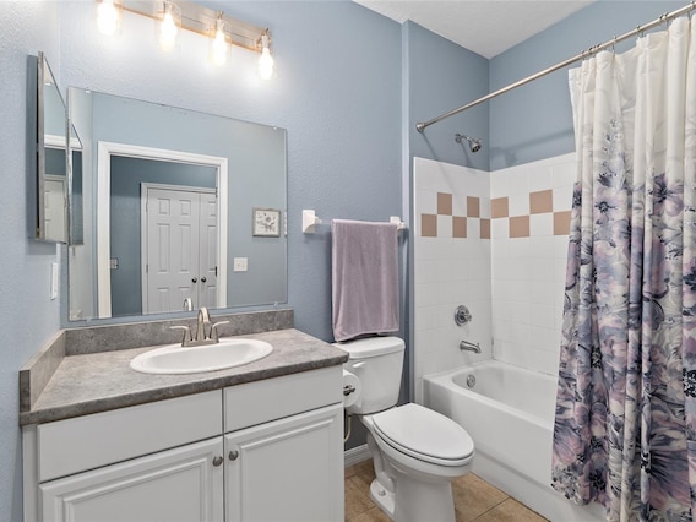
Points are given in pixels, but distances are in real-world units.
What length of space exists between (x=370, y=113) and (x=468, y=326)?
1.51 metres

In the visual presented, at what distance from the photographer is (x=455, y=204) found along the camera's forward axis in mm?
2380

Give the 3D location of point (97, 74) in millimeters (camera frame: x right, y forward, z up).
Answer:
(-994, 1388, 740)

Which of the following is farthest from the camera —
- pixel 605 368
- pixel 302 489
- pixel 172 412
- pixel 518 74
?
pixel 518 74

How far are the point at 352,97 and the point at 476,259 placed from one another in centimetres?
133

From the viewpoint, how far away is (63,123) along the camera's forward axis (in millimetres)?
1230

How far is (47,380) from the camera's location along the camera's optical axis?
40.1 inches

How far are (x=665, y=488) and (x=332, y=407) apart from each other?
1267mm

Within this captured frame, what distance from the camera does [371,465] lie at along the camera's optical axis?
2.04 m

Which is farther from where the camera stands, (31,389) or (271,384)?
(271,384)

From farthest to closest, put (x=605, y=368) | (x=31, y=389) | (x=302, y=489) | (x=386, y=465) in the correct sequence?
(x=386, y=465), (x=605, y=368), (x=302, y=489), (x=31, y=389)

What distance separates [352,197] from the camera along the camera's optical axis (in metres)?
2.02

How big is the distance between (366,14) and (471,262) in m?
1.67

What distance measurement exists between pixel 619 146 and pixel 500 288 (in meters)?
1.19

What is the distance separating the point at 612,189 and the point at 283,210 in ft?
4.77

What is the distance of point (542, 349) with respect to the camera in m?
2.25

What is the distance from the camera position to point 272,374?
1.18 m

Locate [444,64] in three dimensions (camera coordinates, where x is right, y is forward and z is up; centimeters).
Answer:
(63, 236, 129)

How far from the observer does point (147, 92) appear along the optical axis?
149 centimetres

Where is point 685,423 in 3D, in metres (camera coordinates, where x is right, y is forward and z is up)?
(1.19, 1.28, -0.57)

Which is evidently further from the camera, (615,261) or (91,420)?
(615,261)

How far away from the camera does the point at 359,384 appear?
5.39 ft
